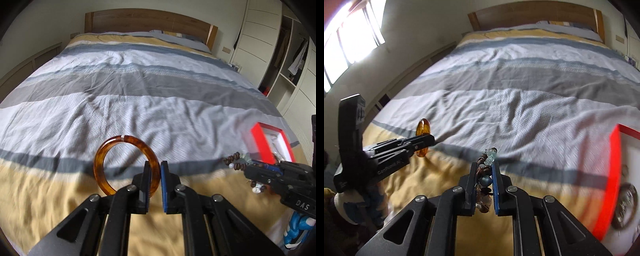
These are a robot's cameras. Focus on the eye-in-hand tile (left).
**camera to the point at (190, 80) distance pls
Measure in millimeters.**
Approximately 419 mm.

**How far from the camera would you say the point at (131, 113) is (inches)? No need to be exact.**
It's roughly 9 in from the lens.

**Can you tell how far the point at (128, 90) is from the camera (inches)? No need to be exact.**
The point at (128, 90) sits about 12 in away.

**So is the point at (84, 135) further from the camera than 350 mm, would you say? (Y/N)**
N

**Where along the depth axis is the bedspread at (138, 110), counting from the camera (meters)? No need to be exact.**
Looks like 0.25 m.

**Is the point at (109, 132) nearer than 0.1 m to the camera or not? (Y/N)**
N

